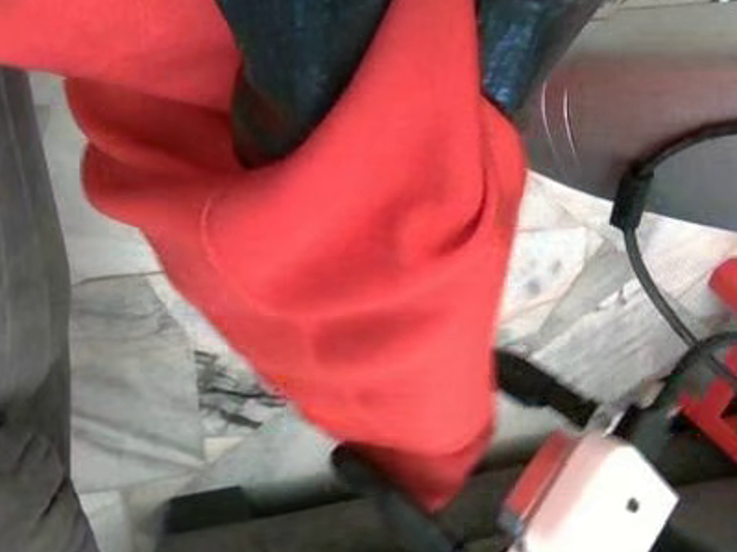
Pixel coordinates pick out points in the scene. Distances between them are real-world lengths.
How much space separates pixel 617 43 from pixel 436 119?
10.61 inches

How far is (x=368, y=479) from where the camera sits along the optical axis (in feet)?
0.888

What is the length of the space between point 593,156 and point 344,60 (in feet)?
0.911

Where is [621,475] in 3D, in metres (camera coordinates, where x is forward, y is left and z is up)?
(0.254, -0.085, -0.067)

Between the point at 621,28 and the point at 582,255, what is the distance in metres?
0.925

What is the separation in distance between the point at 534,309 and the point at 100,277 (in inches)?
27.29

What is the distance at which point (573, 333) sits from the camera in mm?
1307

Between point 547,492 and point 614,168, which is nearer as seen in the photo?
point 547,492

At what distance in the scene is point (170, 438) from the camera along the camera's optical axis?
1167 millimetres

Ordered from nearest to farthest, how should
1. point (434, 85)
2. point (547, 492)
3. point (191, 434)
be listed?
point (434, 85) → point (547, 492) → point (191, 434)

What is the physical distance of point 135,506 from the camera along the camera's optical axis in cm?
124.3

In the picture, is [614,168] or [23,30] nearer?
[23,30]

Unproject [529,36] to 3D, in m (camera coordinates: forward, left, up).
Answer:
(0.061, -0.014, 0.020)

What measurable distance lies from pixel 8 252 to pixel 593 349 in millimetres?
1114

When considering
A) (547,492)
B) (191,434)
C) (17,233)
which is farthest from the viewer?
(191,434)

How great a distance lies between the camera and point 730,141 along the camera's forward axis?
261mm

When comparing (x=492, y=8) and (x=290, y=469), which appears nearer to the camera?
(x=492, y=8)

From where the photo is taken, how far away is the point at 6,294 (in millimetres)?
460

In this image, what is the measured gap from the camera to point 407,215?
0.068 m

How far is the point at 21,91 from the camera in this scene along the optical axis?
44.5 centimetres

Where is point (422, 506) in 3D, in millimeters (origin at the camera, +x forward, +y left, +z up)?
(272, -19, -84)

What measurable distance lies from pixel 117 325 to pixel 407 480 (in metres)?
0.818

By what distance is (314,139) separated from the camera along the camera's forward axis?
66 millimetres
